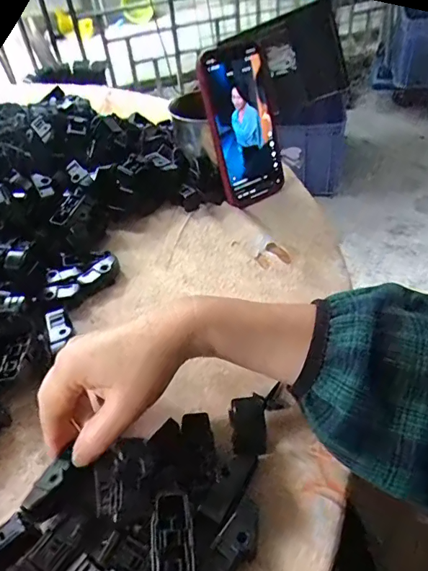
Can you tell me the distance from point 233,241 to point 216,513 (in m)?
0.276

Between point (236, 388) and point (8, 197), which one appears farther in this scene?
point (8, 197)

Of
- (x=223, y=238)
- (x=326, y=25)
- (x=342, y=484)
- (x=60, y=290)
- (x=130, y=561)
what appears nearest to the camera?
(x=130, y=561)

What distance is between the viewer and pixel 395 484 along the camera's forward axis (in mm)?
285

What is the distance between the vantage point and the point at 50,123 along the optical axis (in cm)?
53.9

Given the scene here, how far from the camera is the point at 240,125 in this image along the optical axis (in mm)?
494

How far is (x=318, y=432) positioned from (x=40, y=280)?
28.1 cm

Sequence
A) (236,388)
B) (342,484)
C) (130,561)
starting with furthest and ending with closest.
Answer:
1. (236,388)
2. (342,484)
3. (130,561)

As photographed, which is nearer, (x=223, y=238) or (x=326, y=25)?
(x=223, y=238)

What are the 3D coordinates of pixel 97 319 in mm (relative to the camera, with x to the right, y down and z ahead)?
(-105, 31, 409)

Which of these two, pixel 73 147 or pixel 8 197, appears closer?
pixel 8 197

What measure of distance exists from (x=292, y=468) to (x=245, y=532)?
59mm

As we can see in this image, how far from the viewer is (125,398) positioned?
0.269 meters

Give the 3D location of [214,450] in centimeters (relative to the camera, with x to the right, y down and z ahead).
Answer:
(0.0, 10.7, 29.5)

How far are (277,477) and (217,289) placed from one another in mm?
182

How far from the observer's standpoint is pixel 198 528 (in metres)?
0.254

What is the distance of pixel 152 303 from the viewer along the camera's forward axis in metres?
0.420

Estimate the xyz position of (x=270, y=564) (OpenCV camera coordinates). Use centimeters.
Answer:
(3.2, 15.8, 25.8)

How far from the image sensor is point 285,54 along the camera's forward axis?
1743mm

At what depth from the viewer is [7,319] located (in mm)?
347

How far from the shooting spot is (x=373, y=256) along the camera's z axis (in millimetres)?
1697

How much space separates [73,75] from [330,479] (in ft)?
8.719

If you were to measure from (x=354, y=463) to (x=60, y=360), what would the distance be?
0.635 feet
